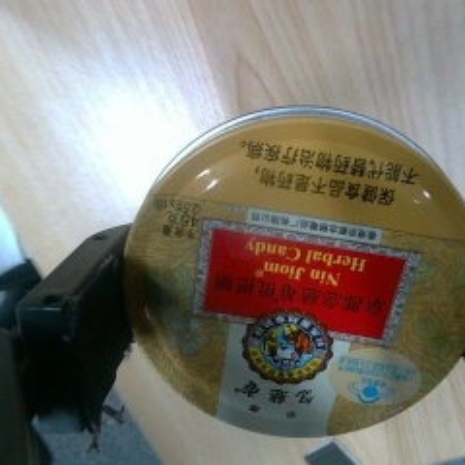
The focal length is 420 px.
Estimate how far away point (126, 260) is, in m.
0.081
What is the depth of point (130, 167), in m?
0.186
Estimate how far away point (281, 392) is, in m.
0.086
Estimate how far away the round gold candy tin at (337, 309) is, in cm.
8.2
